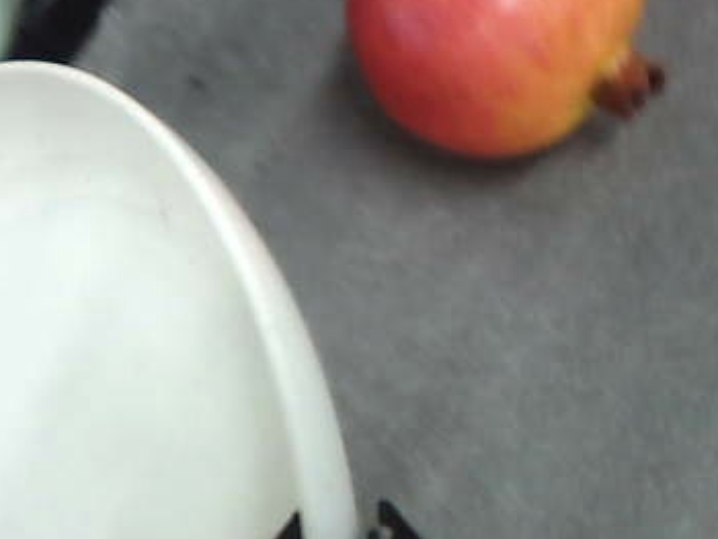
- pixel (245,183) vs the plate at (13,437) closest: the plate at (13,437)
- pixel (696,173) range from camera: 294 millimetres
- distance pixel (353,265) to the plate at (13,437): 144 millimetres
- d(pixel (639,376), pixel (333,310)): 99 millimetres
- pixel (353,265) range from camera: 315 millimetres
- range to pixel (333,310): 311 millimetres
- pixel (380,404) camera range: 295 millimetres
